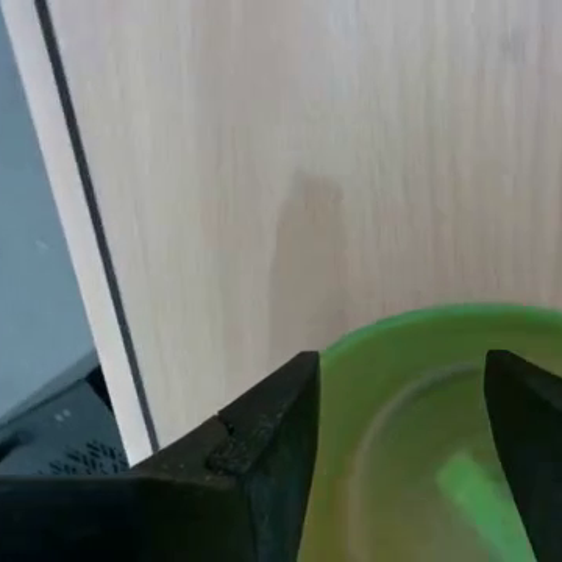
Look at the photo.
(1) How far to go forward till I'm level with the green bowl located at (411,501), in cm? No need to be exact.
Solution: ~3 centimetres
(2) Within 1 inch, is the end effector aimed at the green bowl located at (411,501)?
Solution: no
